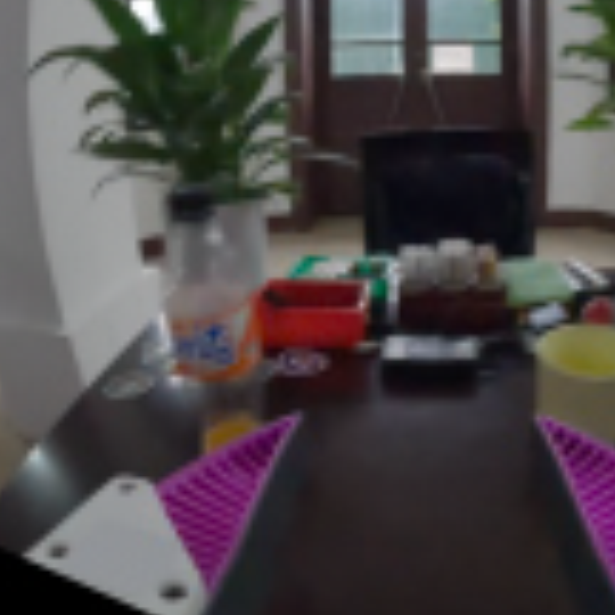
| estimated 3D distance, point (595, 162) to point (327, 2) (meters) | 2.8 |
| point (298, 14) depth (meters) | 3.7 |
| point (327, 37) z distance from camera (meters) | 4.0 |
| real distance point (327, 37) to point (390, 48) (meters) | 0.6 |
| depth gap point (390, 48) vs point (566, 31) (meters) | 0.8 |
| point (327, 2) z-depth (meters) | 3.9 |
| lens-to-point (481, 88) distance (meters) | 3.9 |
